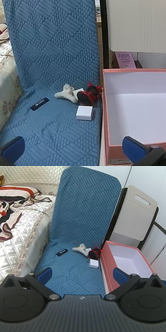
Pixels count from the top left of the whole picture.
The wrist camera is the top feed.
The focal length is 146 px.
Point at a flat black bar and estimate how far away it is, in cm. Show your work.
Pixel: (39, 104)
Endpoints: (31, 109), (48, 98)
Span in pixels = √((48 − 31)² + (109 − 98)²) = 20 px
Real span ≈ 8.8 cm
Distance = focal length × real span / span in pixels = 146 × 8.8 / 20 = 64.2 cm
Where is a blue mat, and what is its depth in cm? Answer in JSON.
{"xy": [51, 130], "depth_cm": 50.3}
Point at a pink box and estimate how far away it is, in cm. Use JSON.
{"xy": [156, 106], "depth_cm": 51.5}
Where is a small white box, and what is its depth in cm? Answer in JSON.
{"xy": [84, 113], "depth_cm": 51.3}
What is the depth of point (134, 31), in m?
0.46
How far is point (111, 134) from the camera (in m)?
0.44
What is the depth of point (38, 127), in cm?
52.7
